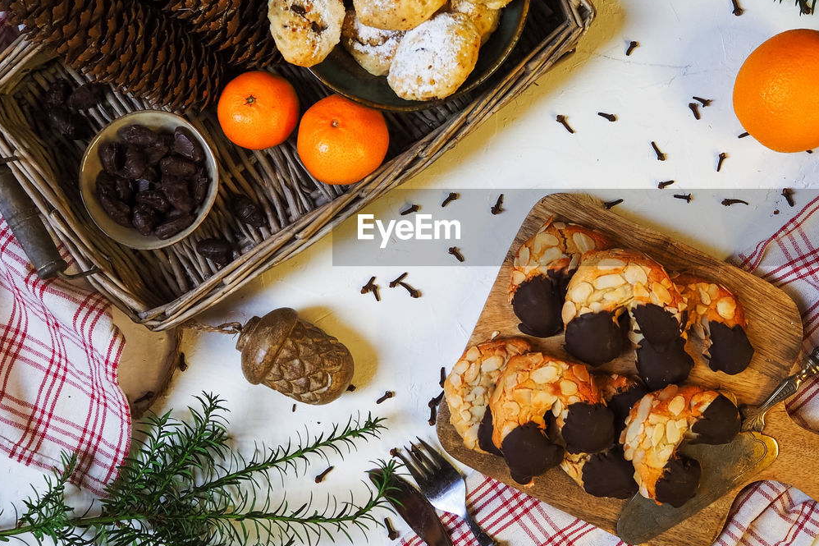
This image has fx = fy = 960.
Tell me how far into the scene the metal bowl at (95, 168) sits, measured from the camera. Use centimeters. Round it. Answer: 58 cm
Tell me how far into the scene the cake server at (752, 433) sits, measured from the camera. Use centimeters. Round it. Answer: 60 cm
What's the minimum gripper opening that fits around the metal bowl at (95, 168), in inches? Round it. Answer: 3 in
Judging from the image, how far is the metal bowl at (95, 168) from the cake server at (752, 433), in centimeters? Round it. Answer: 43 cm
